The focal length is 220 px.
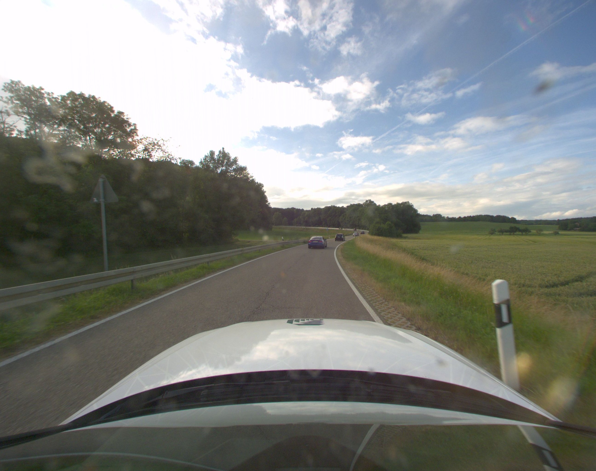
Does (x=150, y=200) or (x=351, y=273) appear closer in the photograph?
(x=351, y=273)

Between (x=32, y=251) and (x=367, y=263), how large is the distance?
3898cm

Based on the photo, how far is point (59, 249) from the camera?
29380 mm

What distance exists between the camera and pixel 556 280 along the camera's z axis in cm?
1641

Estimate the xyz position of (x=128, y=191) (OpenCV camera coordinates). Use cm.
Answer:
(-2644, -638, 3387)

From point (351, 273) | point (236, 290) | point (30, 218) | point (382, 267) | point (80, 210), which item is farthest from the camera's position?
point (80, 210)

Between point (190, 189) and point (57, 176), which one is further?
point (190, 189)

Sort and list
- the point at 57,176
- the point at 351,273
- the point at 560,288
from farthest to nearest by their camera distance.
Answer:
the point at 57,176 > the point at 560,288 > the point at 351,273

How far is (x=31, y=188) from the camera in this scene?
1124 inches

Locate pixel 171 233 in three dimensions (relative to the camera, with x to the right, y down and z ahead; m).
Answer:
(-24.32, -0.18, 41.41)

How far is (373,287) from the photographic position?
6.47 m

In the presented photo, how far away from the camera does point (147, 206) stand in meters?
34.7

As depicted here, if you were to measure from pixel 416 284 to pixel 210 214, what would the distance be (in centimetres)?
4160

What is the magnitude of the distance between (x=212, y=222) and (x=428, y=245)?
138 feet

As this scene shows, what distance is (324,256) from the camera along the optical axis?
52.5 ft

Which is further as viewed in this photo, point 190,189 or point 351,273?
point 190,189

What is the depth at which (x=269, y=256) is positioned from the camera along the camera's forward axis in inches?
611

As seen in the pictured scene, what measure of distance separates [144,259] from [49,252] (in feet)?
32.4

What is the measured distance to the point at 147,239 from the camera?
3496 centimetres

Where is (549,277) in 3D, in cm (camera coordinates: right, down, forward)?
(1906, 329, 1716)

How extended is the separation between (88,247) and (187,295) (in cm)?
3685

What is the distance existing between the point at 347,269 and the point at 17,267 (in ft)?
123

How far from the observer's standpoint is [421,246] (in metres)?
42.3
